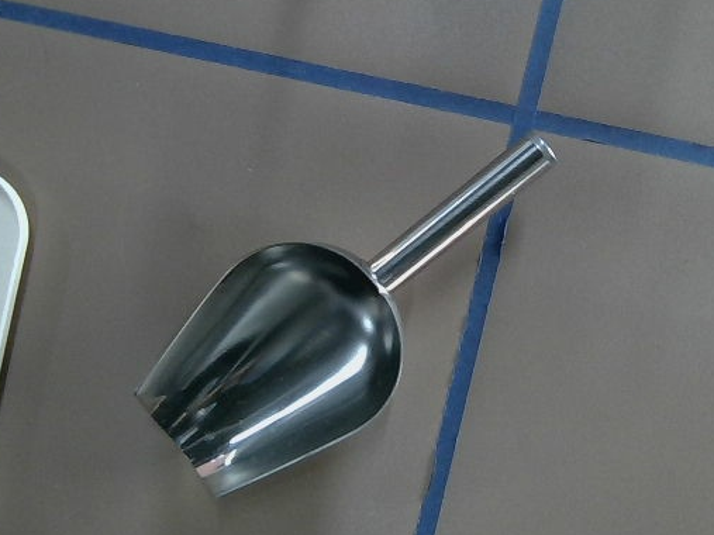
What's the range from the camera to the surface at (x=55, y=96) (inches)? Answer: Approximately 13.9 inches.
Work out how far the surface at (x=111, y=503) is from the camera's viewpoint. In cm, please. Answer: Approximately 35.9 centimeters.
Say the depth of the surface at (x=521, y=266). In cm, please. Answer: Approximately 33.5 centimeters.
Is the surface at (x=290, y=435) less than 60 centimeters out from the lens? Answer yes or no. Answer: Yes.
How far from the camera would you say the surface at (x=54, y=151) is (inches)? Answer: Approximately 14.0 inches.
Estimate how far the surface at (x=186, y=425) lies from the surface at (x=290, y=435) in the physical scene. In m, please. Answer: Approximately 0.056 meters.
